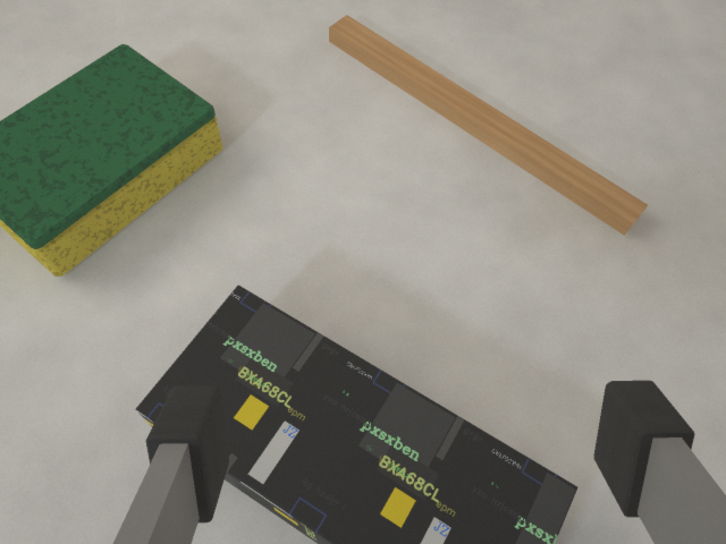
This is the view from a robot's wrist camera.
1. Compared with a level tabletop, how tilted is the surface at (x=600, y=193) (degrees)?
approximately 0 deg
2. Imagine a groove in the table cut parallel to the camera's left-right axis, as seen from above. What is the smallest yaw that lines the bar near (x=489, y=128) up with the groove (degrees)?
approximately 41 deg
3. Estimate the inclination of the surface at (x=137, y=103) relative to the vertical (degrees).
approximately 90 deg
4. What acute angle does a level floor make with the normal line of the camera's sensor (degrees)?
approximately 61 deg
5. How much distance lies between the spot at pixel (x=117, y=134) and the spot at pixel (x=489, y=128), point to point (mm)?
approximately 181 mm
